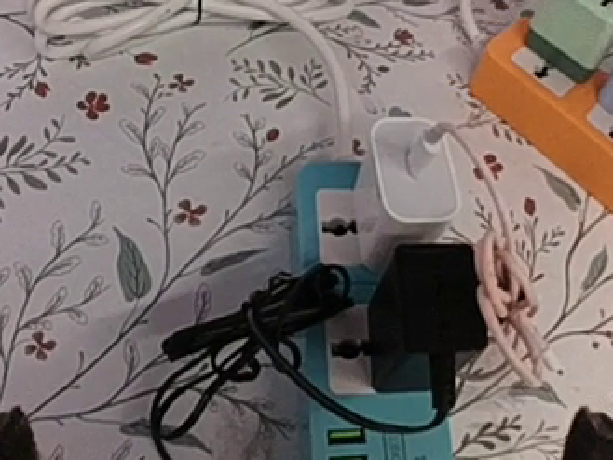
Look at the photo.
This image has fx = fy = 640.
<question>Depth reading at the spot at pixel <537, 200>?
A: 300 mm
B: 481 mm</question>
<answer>A</answer>
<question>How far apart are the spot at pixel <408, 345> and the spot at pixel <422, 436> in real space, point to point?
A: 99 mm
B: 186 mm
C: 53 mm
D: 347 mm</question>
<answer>C</answer>
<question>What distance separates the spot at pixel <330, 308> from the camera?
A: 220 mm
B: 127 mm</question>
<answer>A</answer>
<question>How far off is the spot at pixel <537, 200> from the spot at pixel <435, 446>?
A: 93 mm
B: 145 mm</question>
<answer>B</answer>
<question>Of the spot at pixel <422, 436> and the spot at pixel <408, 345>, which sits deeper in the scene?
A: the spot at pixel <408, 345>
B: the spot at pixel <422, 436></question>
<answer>B</answer>
